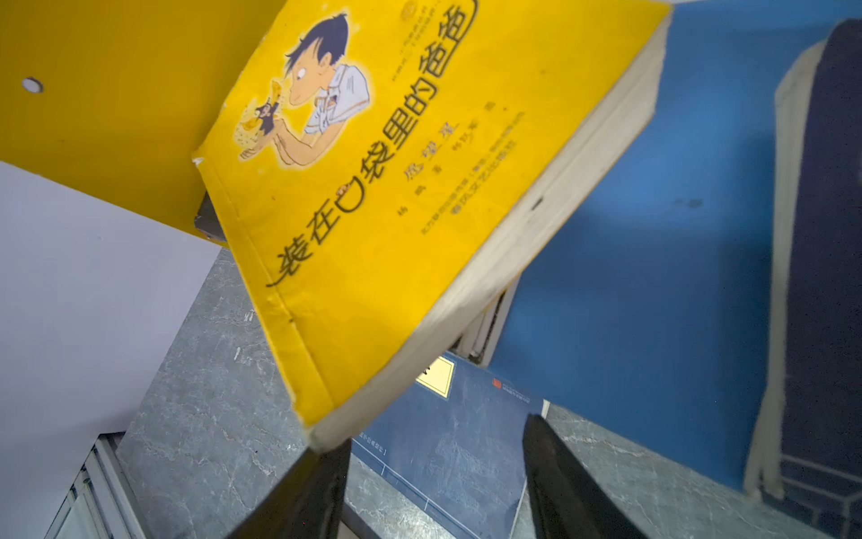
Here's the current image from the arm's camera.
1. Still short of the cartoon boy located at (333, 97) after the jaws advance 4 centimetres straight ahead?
Yes
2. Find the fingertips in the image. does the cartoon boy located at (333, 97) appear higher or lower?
Higher
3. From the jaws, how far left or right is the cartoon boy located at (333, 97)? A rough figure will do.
5 centimetres left
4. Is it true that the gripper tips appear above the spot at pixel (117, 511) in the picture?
Yes
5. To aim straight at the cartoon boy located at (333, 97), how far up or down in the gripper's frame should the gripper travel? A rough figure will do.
9 centimetres up
